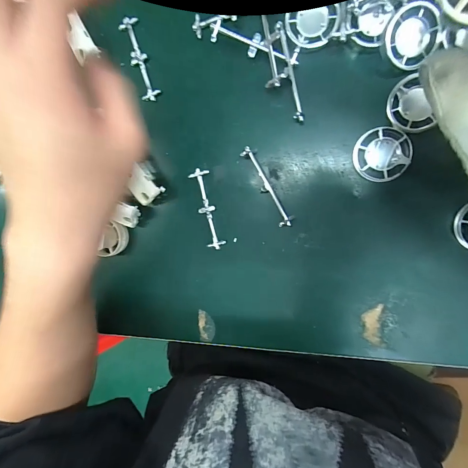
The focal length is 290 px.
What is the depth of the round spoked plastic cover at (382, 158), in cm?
21.8
